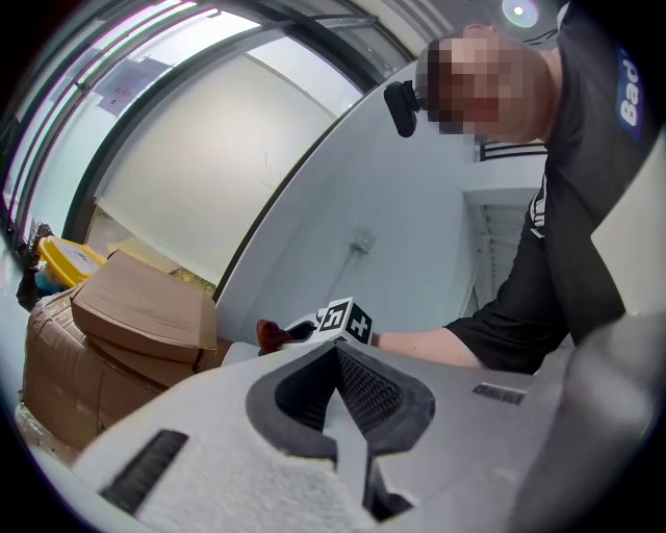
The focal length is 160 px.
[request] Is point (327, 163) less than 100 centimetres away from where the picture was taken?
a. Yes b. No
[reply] a
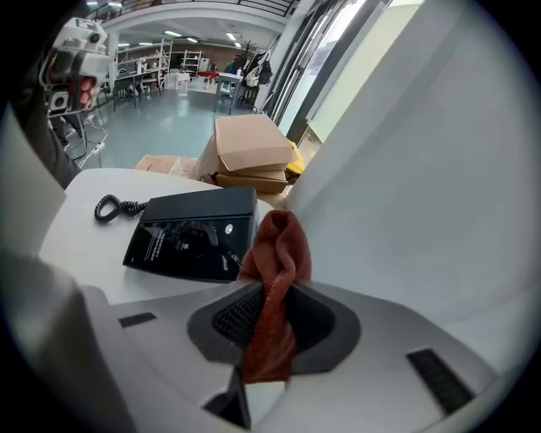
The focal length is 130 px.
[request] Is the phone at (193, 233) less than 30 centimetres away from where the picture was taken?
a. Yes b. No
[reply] a
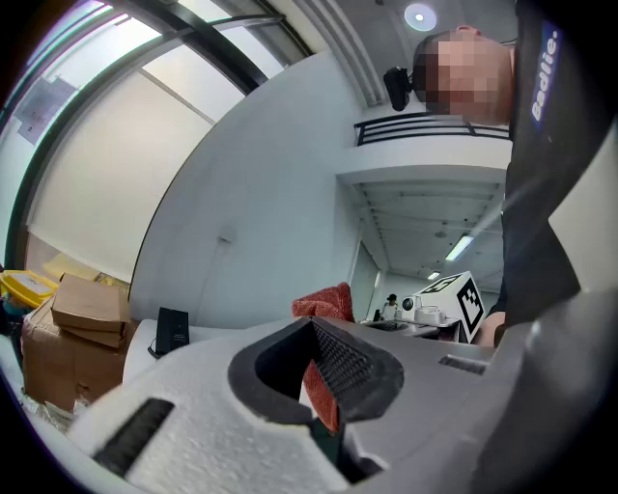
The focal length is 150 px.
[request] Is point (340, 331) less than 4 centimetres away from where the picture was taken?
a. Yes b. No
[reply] b
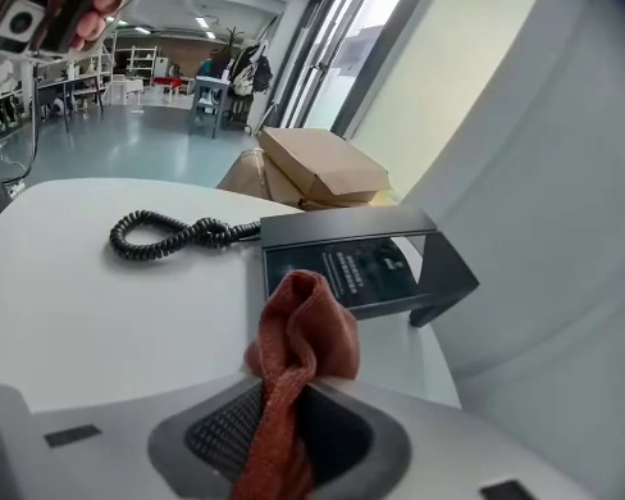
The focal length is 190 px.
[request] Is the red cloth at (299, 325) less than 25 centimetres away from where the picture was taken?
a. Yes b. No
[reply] a
